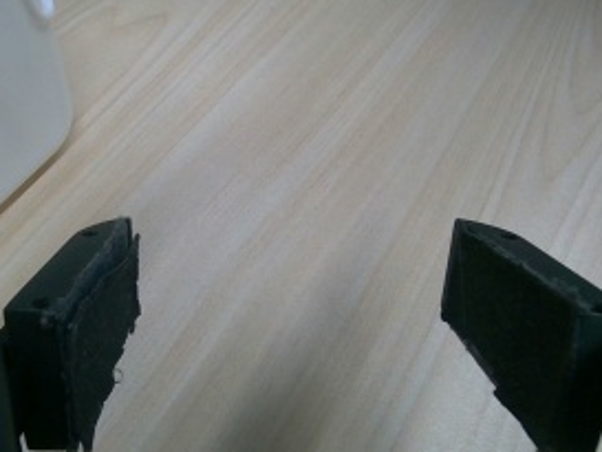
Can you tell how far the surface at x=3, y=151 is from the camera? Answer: 12.9 cm
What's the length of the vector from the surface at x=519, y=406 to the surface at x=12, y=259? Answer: 14.1 cm
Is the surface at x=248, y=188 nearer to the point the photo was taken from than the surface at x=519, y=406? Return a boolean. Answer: False
